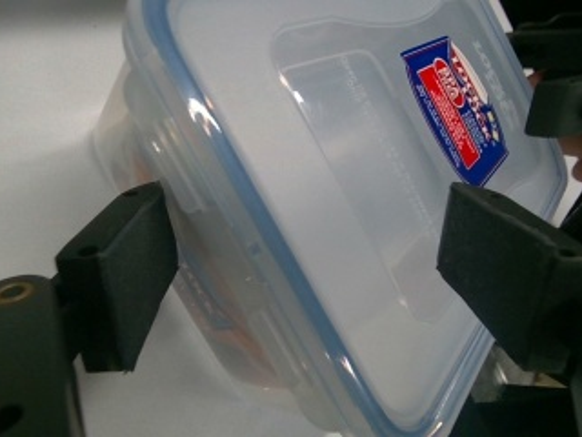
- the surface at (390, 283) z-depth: 0.097 meters.
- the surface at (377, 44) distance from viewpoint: 0.117 meters.
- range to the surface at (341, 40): 0.107 meters.
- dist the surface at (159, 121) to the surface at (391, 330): 0.070 meters.
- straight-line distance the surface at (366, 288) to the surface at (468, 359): 0.041 meters.
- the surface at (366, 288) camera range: 0.091 meters.
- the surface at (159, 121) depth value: 0.080 meters.
